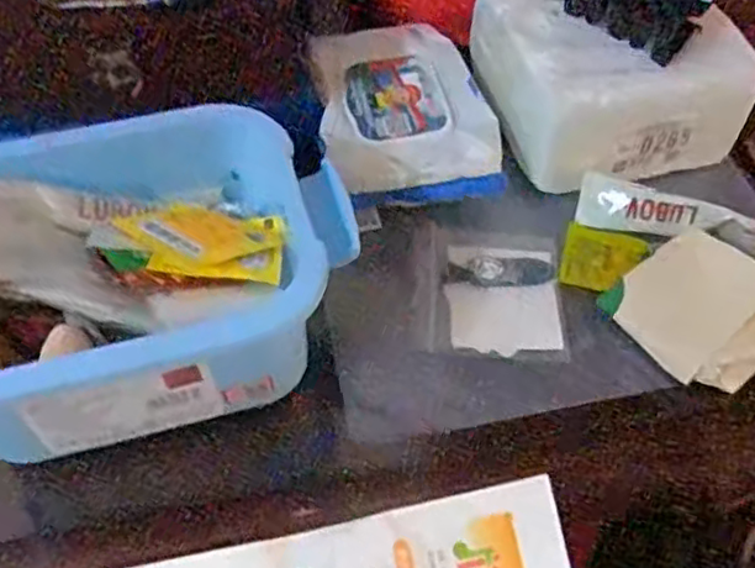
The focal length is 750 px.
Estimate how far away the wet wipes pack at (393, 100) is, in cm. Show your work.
Endpoints: (320, 136), (494, 113)
Physical size ≈ 11.8 cm
Size in the image = √((494 − 320)² + (136 − 113)²) = 176 px
Distance = focal length × physical size / size in the image = 750 × 11.8 / 176 = 50.3 cm
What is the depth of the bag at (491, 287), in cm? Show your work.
Endpoints: (431, 295), (559, 295)
Physical size ≈ 7.6 cm
Size in the image = 559 − 431 = 128 px
Distance = focal length × physical size / size in the image = 750 × 7.6 / 128 = 44.5 cm
